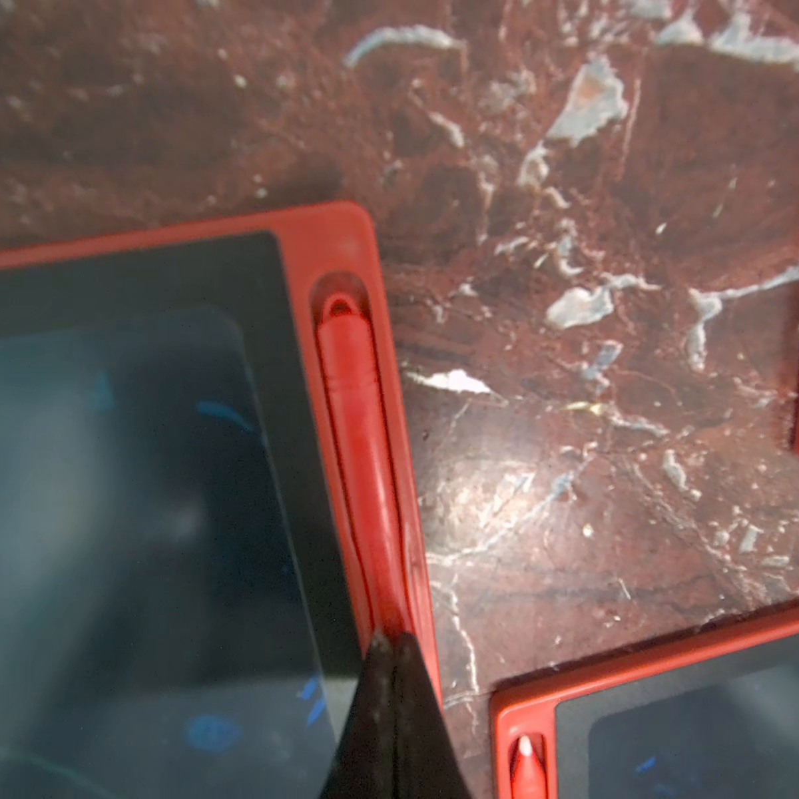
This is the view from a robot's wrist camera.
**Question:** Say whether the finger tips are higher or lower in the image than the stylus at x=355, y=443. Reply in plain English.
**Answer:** The finger tips are lower in the image.

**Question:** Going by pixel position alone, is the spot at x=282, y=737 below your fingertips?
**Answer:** Yes.

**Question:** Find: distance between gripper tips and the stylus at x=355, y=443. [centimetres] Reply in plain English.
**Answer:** The Euclidean distance from the gripper fingertips to the stylus at x=355, y=443 is 4.5 cm.

